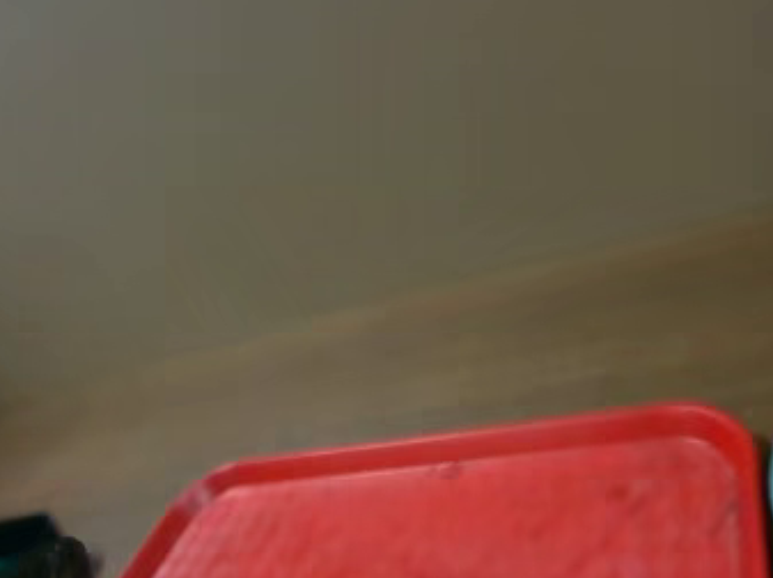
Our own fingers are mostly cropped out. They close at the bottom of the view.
Q: How far is the red tray at 508,569 beyond where the jaws currently end, along the gripper axis in cm?
A: 20.8
Q: The red tray at 508,569, left or right of the fingertips, and how much in cm? Use signs: + is right.
A: +2.6
